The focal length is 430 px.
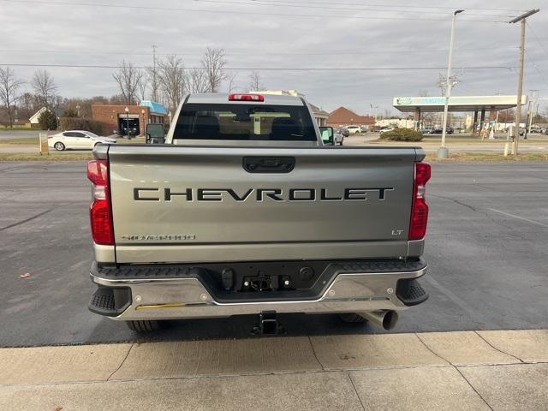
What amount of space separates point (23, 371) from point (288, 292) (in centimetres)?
207

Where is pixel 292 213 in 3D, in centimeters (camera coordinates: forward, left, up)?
(271, -12, -5)

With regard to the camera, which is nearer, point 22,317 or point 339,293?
point 339,293

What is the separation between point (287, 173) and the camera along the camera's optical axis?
2.69 m

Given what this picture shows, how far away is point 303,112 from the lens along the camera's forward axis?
17.0ft

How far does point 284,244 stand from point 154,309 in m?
0.90

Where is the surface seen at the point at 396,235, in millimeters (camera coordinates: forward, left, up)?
(2865, -820, -199)

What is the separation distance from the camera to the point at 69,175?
15.8 meters

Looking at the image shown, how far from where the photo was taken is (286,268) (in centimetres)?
284

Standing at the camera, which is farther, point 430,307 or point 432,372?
point 430,307

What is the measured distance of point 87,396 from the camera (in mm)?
2840

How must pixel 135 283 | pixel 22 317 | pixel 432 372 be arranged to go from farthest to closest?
pixel 22 317 > pixel 432 372 > pixel 135 283

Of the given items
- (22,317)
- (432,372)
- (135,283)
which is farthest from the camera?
(22,317)

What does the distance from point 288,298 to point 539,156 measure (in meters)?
30.1

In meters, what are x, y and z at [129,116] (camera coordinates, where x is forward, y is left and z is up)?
(50.31, 17.03, 10.56)

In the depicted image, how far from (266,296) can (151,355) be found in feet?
4.19

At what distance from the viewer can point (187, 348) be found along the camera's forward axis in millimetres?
3531

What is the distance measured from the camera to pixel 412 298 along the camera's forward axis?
114 inches

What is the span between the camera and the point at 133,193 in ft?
8.37

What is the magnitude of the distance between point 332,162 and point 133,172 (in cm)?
123

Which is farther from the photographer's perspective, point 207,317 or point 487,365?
point 487,365

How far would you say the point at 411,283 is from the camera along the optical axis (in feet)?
9.81

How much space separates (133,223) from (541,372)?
3121 mm
